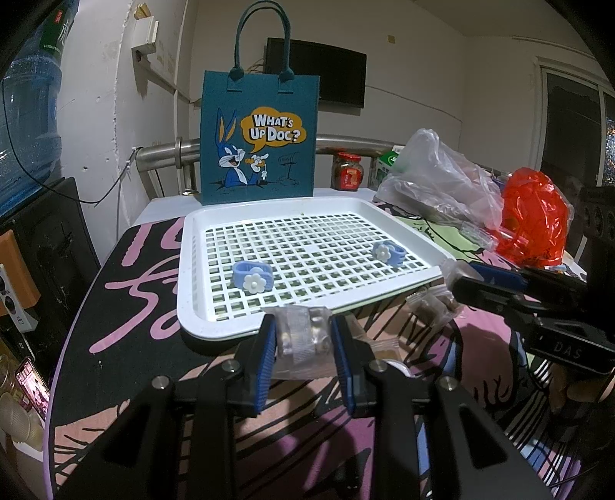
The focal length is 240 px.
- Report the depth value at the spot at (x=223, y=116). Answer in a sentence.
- The spot at (x=223, y=116) sits 398 millimetres from the camera.
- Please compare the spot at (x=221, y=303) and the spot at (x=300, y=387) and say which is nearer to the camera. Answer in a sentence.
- Comparing how far the spot at (x=221, y=303) and the spot at (x=300, y=387) are from the camera, the nearer is the spot at (x=300, y=387).
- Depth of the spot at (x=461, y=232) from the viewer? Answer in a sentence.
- The spot at (x=461, y=232) appears at a camera distance of 418 millimetres.
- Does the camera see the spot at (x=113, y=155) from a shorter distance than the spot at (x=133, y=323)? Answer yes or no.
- no
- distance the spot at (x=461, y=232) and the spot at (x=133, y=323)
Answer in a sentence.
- A string stretched from the spot at (x=461, y=232) to the spot at (x=133, y=323) would measure 564 millimetres.
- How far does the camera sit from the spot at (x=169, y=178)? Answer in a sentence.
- In camera coordinates, the spot at (x=169, y=178) has a depth of 751 millimetres.
